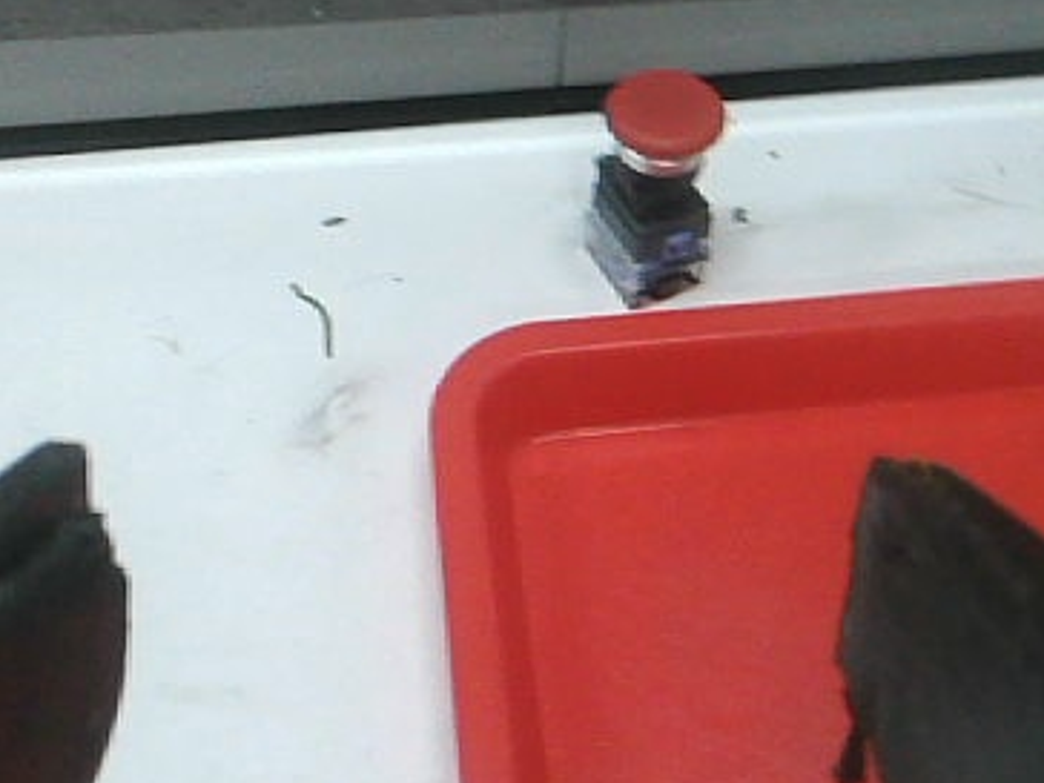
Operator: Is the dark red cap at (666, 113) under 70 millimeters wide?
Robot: yep
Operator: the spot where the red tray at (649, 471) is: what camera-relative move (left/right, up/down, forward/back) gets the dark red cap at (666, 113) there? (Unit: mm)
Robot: 6 to the left; 111 down; 3 back
